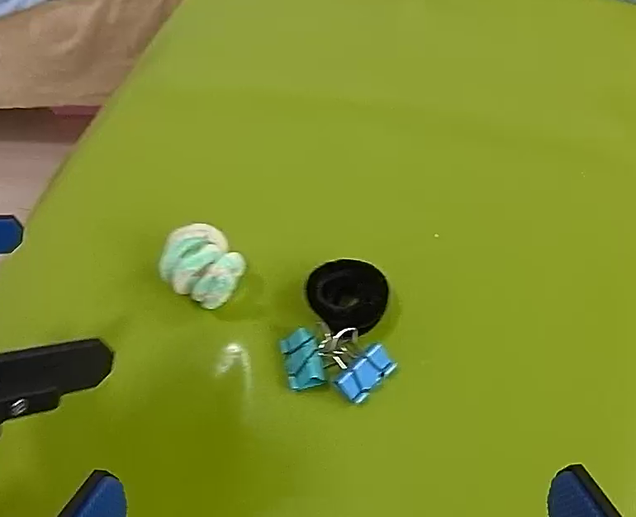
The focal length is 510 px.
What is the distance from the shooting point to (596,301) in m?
0.226

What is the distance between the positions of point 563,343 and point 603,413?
0.126ft

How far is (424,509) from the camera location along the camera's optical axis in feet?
0.610

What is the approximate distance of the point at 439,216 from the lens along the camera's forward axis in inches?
10.47

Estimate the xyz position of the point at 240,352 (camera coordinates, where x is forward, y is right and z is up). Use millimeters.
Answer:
(239, -37, -44)

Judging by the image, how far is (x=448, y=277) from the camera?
0.245m

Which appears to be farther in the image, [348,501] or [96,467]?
[96,467]

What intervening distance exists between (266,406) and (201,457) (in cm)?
3.8

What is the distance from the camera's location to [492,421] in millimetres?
202

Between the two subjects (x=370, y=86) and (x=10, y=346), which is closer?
(x=10, y=346)

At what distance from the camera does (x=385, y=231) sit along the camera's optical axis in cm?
26.6

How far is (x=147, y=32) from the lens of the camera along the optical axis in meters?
0.652

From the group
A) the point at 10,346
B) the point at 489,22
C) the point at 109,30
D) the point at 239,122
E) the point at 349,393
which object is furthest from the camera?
the point at 109,30

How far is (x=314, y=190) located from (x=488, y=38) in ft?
0.658

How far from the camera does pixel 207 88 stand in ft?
1.197

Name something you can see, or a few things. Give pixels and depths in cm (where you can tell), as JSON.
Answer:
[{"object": "green table", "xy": [458, 126], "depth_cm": 30.2}, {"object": "crumpled white-and-green wad", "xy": [201, 267], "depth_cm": 24.2}, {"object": "black ring", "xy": [348, 290]}]

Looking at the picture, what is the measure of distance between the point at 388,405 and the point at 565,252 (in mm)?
124

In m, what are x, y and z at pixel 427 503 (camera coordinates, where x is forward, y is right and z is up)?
(0.187, 0.045, -0.099)
